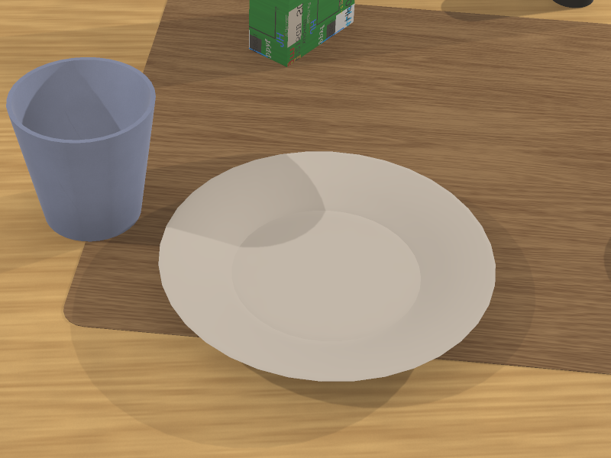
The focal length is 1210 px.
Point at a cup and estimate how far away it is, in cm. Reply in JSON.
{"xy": [88, 170], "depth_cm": 72.4}
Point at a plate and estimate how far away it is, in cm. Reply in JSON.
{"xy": [327, 266], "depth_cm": 75.8}
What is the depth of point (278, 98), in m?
0.899
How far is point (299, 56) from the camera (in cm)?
93.6
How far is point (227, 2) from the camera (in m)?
0.998
